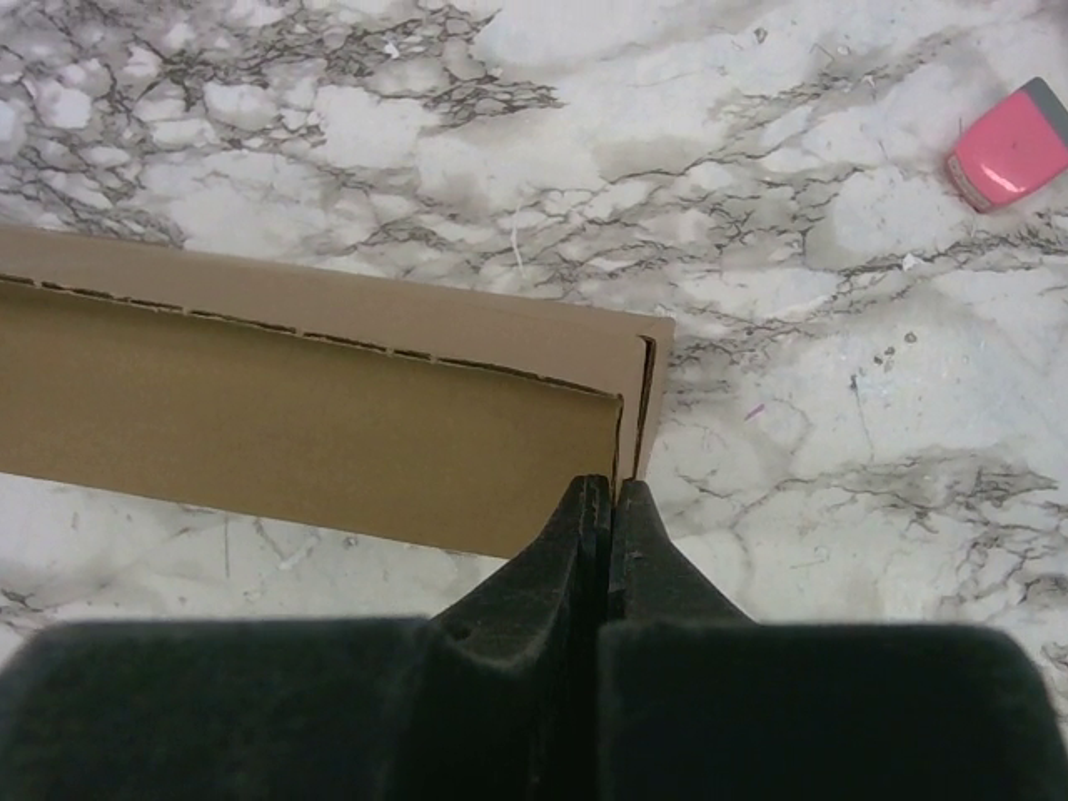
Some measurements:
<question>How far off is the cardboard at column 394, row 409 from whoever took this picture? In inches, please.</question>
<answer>Approximately 6.9 inches.</answer>
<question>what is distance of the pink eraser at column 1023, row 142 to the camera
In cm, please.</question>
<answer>Approximately 32.9 centimetres.</answer>
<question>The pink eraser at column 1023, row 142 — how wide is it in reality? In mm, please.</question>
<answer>Approximately 41 millimetres.</answer>
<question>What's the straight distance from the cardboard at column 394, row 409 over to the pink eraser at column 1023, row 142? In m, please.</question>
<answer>Approximately 0.306 metres.</answer>
